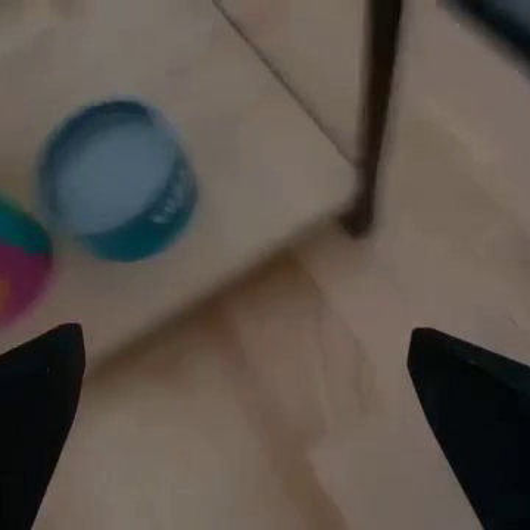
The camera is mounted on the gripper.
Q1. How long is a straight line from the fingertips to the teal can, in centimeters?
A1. 10.9

